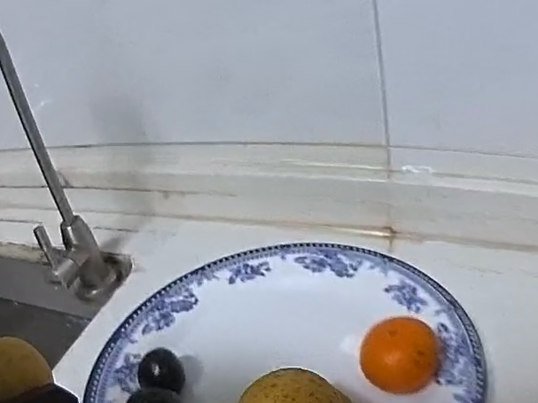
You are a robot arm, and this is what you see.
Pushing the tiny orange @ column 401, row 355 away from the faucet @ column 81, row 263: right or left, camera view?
Right
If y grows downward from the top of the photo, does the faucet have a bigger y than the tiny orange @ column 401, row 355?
No
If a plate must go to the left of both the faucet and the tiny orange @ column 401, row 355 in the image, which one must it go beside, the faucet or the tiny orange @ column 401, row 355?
The faucet
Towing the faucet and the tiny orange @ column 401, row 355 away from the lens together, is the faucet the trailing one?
No
